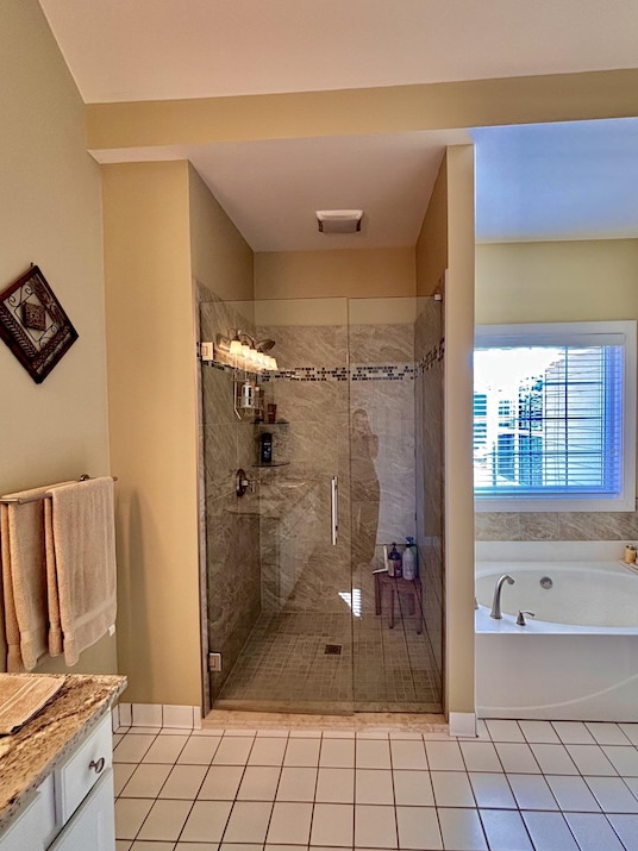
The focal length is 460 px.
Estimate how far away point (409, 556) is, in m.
2.93
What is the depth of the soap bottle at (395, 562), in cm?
295.3
